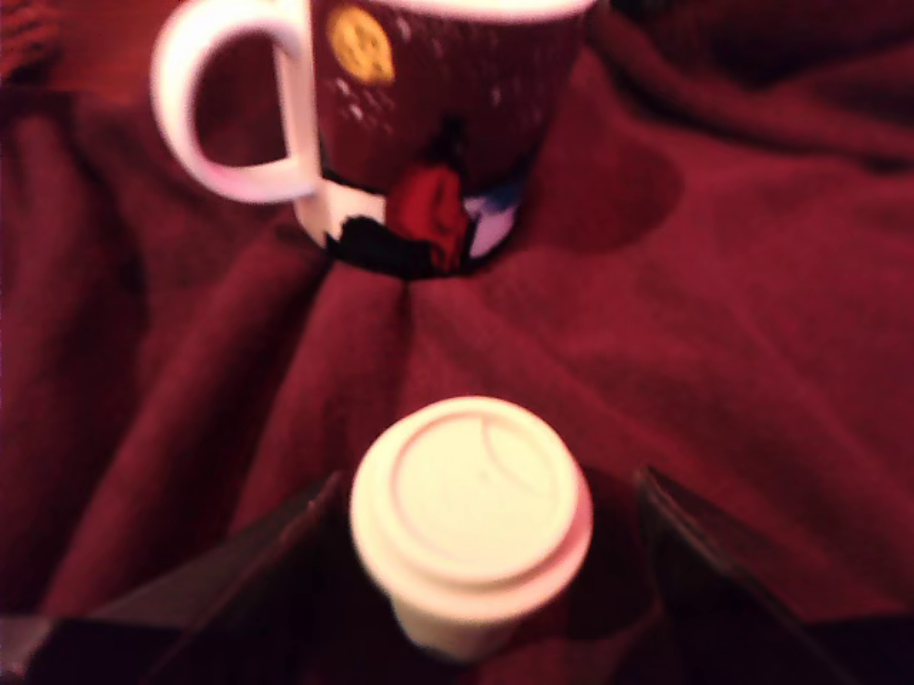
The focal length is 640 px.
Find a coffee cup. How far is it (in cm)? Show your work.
Position in the image: (471, 507)
Edge pixels: (374, 580), (573, 458)
Size in pixels = √((573 - 374)² + (580 - 458)²) = 233 px
Actual size ≈ 3.4 cm
Depth = focal length × actual size / size in pixels = 640 × 3.4 / 233 = 9.3 cm
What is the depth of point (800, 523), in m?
0.140
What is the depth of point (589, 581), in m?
0.128
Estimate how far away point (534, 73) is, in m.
0.150
